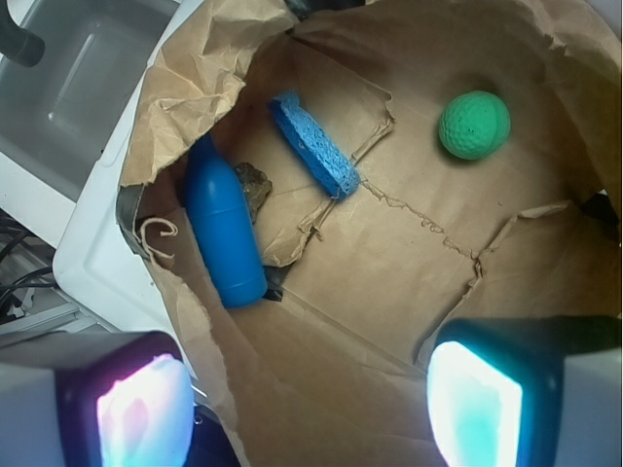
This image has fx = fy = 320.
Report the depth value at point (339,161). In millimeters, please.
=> 186 mm
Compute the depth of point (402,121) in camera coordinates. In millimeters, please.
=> 211 mm
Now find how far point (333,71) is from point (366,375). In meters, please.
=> 0.204 m
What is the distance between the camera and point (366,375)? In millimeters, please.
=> 210 mm
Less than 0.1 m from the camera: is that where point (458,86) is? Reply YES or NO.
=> NO
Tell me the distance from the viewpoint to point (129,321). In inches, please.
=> 9.5 in
